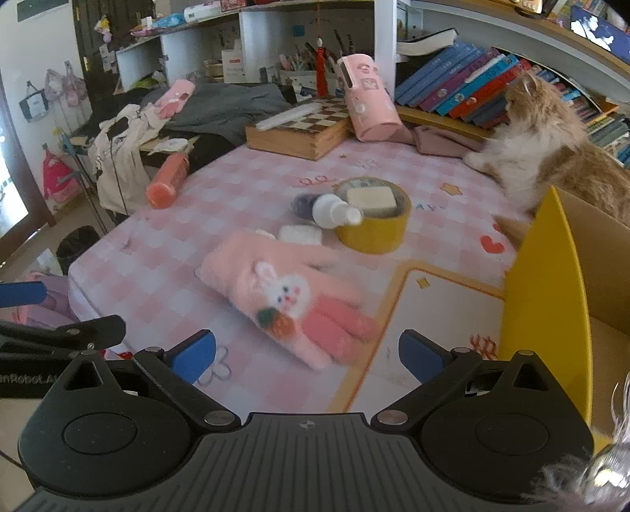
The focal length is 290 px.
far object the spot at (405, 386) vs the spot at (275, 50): the spot at (275, 50)
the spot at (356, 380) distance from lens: 7.9 inches
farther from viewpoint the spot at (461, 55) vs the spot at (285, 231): the spot at (461, 55)
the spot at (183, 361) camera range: 3.8 inches
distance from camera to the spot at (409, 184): 15.6 inches
